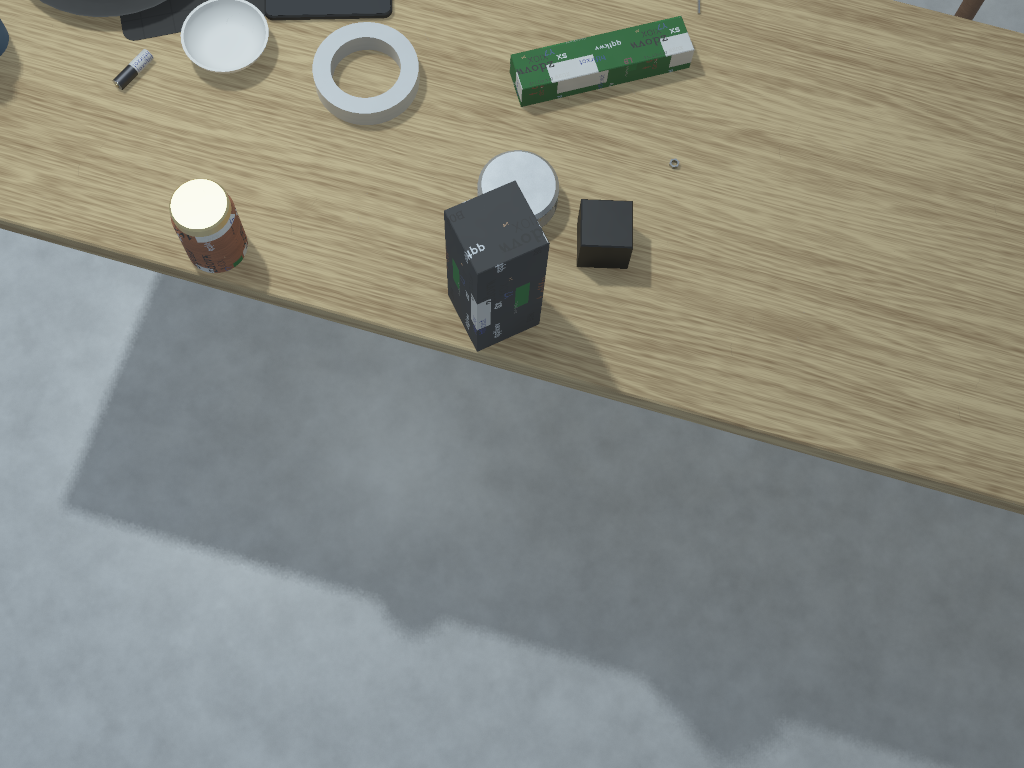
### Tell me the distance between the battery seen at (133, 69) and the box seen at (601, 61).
about 51 centimetres

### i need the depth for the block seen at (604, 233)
about 128 centimetres

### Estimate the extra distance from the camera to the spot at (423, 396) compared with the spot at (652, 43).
about 54 centimetres

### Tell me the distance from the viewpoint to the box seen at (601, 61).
about 136 centimetres

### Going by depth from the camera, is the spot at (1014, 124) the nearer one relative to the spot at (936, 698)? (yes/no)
yes

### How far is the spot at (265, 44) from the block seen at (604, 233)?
about 43 centimetres

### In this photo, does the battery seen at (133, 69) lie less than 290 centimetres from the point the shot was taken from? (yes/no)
yes

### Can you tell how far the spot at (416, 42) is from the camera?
about 141 centimetres

